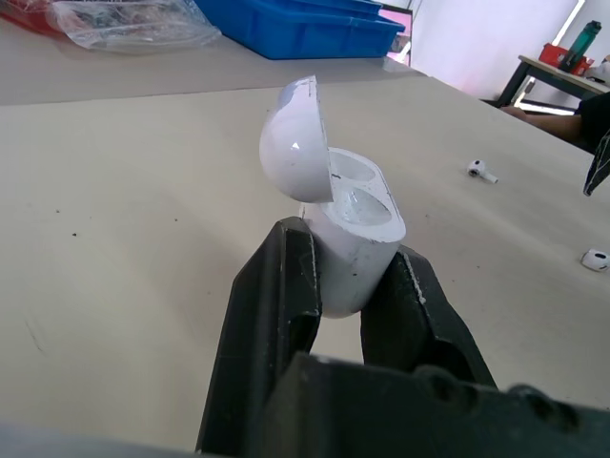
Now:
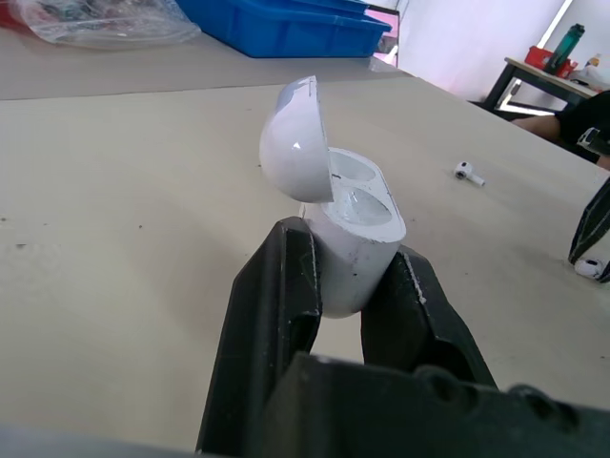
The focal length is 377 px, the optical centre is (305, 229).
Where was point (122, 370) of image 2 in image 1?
[170, 345]
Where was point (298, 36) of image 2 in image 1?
[314, 38]
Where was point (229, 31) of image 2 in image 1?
[247, 34]
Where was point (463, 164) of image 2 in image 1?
[476, 162]
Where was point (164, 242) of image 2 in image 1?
[199, 234]
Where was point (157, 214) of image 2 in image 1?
[191, 208]
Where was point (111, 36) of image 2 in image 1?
[139, 41]
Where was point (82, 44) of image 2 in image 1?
[113, 49]
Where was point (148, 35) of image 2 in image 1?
[172, 39]
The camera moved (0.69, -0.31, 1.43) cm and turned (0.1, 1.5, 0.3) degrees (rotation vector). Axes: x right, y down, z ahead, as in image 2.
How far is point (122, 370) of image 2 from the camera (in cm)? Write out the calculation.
Same point in image 1: (170, 345)
Lens distortion: small
Without the rotation = (170, 345) rotated by (-0.1, -1.5, -0.3) degrees = (159, 348)
Shift in x = 159 - 122 = 37 px
Pixels from centre = 159 - 305 = -146 px
Depth = (focal length * move right - pixels from centre * move ahead) / shift = (377 * 0.69 - (-146) * 1.43) / 37 = (260.13 - (-208.78)) / 37 = 468.91 / 37 = 12.7 cm
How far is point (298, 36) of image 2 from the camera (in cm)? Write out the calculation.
Same point in image 1: (314, 38)
Lens distortion: small
Without the rotation = (314, 38) rotated by (-0.1, -1.5, -0.3) degrees = (303, 39)
Shift in x = 303 - 298 = 5 px, too small to triangulate
Depth ≈ 50.0 cm
